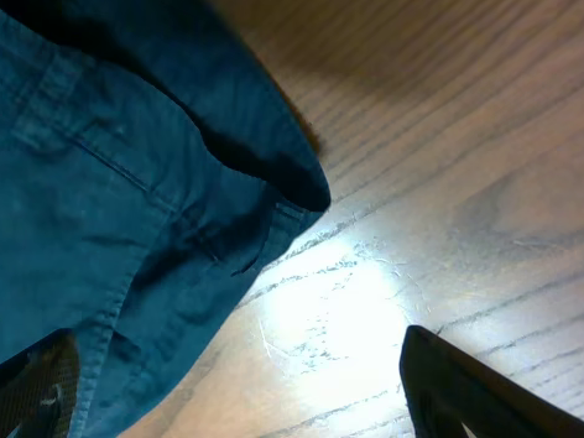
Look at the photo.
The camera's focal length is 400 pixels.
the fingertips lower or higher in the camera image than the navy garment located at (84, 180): lower
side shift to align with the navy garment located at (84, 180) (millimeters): left: 74
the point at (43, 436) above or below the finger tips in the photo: below
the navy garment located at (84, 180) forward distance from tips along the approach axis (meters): 0.110
